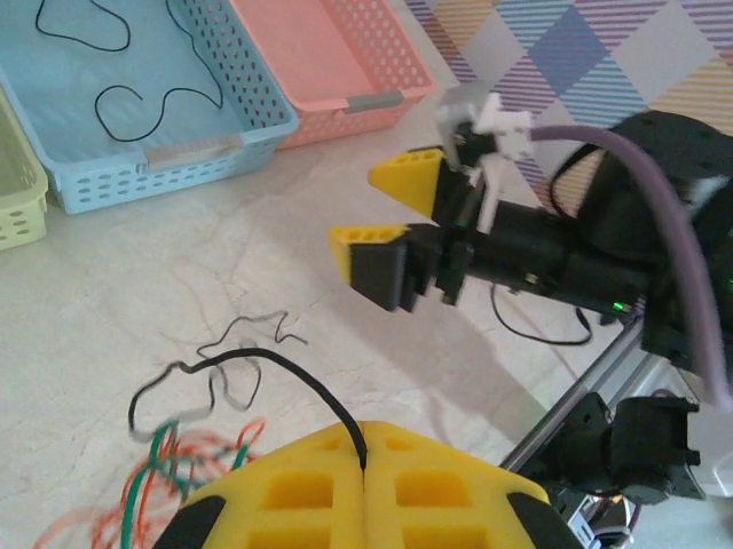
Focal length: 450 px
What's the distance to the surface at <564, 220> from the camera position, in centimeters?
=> ~28.4cm.
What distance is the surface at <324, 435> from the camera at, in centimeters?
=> ~8.3cm.
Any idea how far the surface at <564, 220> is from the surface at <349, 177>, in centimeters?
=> ~29.2cm.
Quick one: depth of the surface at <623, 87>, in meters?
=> ~0.610m.
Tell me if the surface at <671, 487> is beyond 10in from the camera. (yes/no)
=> Yes.
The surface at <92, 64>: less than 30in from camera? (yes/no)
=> Yes.
